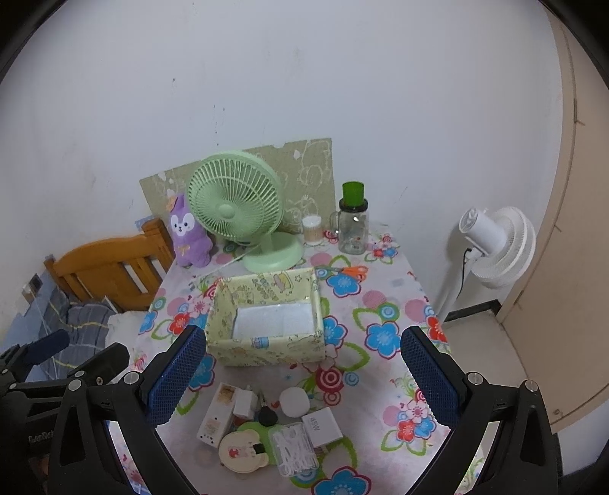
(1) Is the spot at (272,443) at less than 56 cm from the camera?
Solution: Yes.
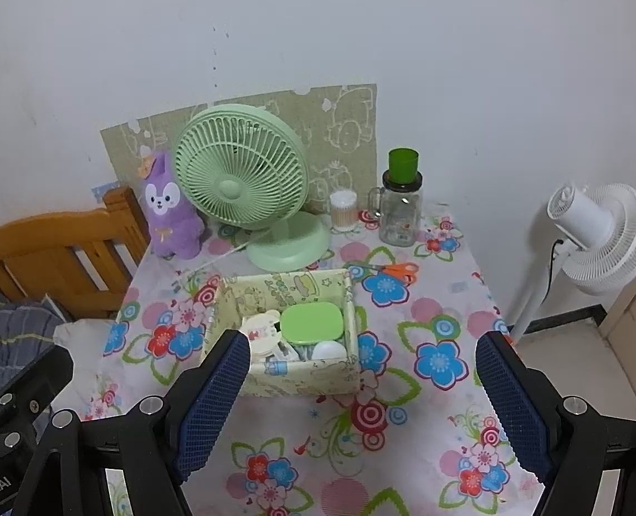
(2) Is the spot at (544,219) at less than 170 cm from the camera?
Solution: Yes.
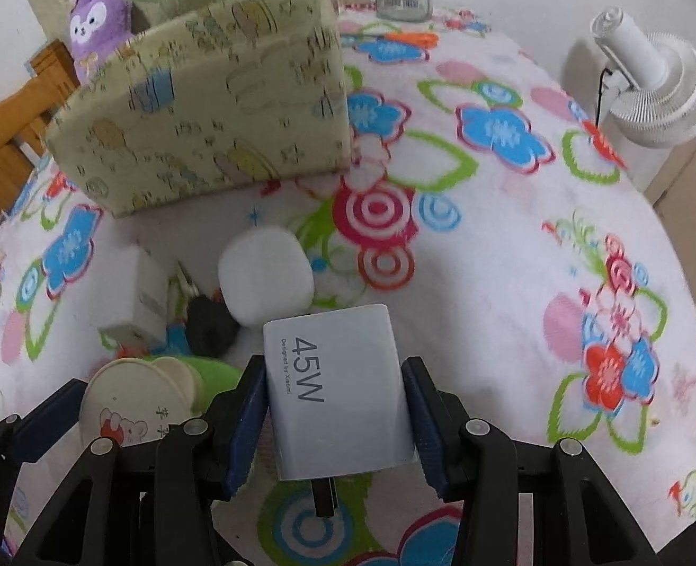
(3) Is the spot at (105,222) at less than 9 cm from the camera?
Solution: No.
